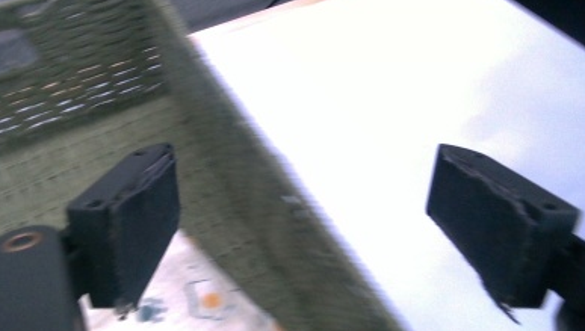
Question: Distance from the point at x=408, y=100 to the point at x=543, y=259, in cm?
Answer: about 31.6 cm

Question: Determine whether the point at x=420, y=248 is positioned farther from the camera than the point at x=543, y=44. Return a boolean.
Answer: false

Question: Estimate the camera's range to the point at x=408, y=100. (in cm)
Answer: about 36.2 cm

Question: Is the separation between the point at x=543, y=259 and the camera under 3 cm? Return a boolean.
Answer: false

